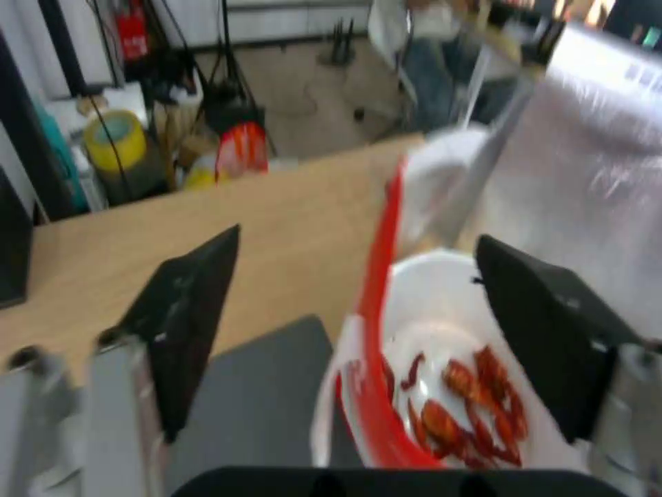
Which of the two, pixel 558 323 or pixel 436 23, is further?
pixel 436 23

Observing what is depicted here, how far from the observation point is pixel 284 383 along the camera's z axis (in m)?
0.444

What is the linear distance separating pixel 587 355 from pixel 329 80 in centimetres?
274.5

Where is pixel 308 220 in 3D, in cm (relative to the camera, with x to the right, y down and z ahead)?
(-3.9, -4.3, 61.5)

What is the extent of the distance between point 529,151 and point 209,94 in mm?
1983

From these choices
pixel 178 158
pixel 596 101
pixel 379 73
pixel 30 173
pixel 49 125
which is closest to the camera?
pixel 596 101

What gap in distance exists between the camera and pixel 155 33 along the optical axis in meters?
2.330

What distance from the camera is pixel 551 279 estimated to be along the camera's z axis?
99 millimetres

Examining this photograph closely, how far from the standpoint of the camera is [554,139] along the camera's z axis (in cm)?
37.0

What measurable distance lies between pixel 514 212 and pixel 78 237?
25.46 inches

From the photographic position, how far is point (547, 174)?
0.388m

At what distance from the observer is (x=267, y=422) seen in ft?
1.366

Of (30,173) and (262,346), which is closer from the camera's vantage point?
(262,346)

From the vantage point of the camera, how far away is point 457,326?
1.605 ft

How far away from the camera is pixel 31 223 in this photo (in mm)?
526

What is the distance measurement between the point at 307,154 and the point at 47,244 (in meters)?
1.661

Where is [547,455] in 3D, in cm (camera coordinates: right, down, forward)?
(24.7, 17.3, 37.7)

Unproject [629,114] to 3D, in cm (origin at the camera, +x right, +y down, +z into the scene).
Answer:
(29.5, -10.2, 32.7)

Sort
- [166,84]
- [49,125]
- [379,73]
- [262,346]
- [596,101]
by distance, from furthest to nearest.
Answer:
1. [379,73]
2. [166,84]
3. [49,125]
4. [262,346]
5. [596,101]

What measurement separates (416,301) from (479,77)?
3.900 feet

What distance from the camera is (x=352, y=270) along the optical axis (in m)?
0.564

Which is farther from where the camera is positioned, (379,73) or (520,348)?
(379,73)

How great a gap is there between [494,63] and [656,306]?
1220 millimetres
